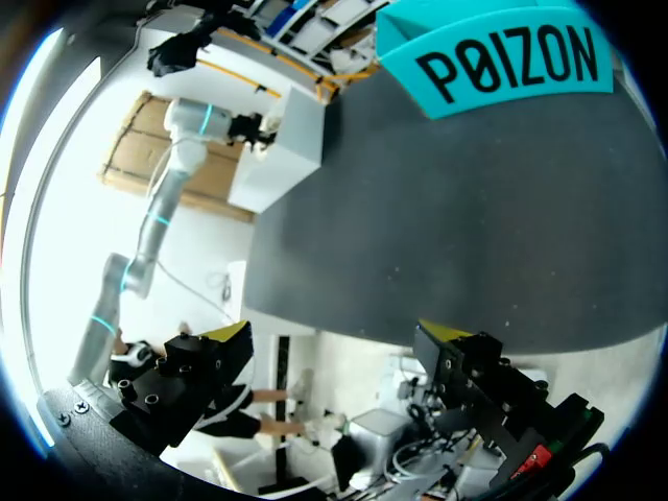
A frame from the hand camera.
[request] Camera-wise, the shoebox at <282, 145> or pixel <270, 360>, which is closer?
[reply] The shoebox at <282, 145>
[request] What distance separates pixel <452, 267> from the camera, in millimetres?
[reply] 258 mm
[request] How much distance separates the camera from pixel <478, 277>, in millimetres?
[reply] 228 mm
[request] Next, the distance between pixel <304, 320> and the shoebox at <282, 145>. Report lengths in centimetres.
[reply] 41.6 cm
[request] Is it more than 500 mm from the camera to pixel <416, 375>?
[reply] Yes
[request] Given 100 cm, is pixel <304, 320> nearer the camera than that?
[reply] Yes
